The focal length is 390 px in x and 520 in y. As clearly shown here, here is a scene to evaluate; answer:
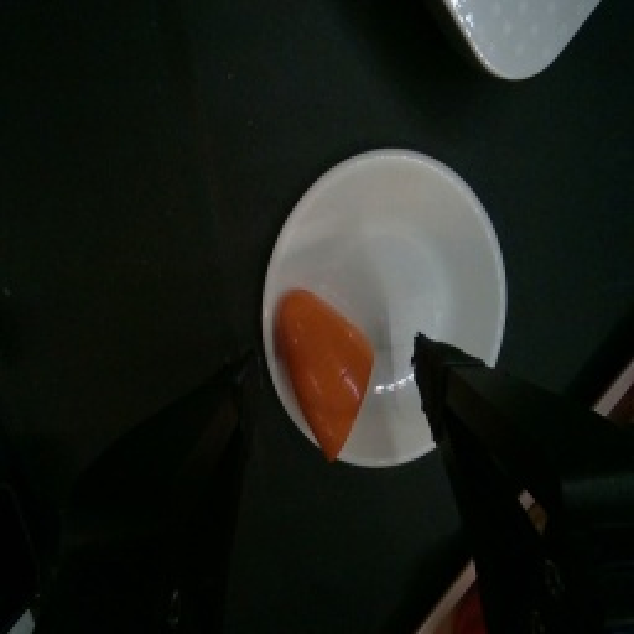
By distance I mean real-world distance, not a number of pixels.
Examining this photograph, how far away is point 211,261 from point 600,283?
7.14 inches

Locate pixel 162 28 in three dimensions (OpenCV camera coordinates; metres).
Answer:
(-0.062, -0.084, 0.151)

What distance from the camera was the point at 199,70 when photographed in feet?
0.508

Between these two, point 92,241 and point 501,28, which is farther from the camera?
point 92,241

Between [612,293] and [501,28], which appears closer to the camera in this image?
[501,28]

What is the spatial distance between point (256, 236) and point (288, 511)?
0.101m

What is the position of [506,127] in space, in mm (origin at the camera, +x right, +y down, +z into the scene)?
(82, -61, 169)

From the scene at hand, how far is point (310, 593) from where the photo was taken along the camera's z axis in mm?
199

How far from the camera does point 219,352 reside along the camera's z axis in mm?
174

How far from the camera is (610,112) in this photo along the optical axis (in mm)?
171

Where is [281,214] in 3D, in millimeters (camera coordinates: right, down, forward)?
(-16, -32, 166)

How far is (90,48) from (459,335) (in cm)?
17.6

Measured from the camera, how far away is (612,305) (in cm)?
18.6

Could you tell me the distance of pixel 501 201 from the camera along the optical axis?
173 millimetres

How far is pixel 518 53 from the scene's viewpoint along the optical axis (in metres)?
0.126

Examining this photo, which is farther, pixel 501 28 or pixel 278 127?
pixel 278 127

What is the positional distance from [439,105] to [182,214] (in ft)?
0.375

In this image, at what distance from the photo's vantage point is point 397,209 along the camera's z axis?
162 millimetres

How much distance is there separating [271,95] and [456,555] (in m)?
0.192

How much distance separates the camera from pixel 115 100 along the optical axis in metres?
0.154

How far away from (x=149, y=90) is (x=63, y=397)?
4.20 inches
